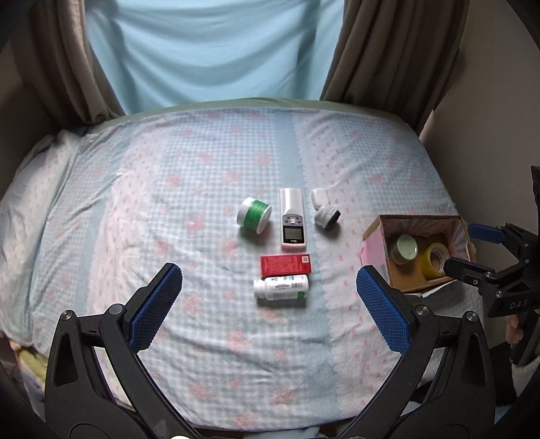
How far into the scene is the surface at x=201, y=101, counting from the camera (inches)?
The surface at x=201, y=101 appears at a camera distance of 37.6 inches.
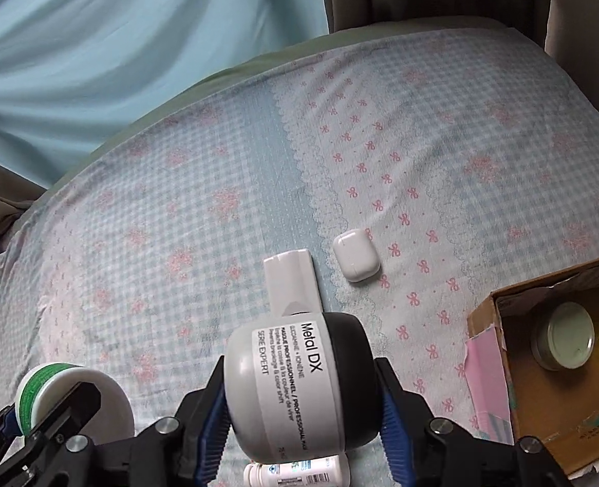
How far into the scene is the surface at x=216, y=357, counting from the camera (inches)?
The surface at x=216, y=357 appears at a camera distance of 14.1 inches.
